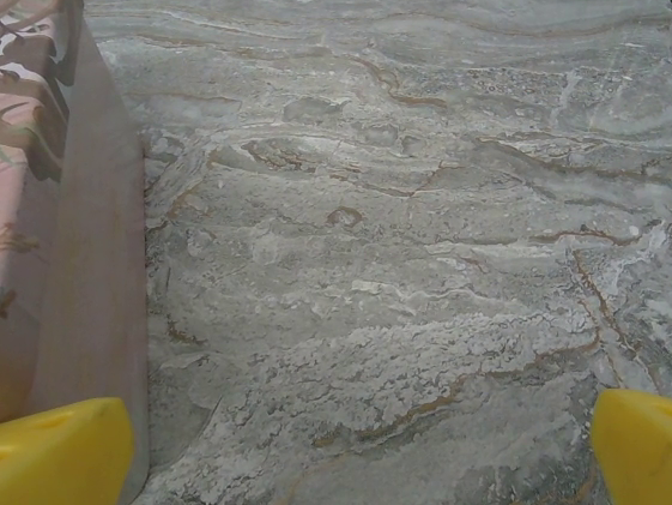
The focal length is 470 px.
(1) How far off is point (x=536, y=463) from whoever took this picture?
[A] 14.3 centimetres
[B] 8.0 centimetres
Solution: A
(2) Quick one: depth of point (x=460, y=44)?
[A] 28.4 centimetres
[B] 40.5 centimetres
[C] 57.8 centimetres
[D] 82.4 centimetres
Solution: A
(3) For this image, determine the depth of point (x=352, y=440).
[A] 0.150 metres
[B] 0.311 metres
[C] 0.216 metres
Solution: A
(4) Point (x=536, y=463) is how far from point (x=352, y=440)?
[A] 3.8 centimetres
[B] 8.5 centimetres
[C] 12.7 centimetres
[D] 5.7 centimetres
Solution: D
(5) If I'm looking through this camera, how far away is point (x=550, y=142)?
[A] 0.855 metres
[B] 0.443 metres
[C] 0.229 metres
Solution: C
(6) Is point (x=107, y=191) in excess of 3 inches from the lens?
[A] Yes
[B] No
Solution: A
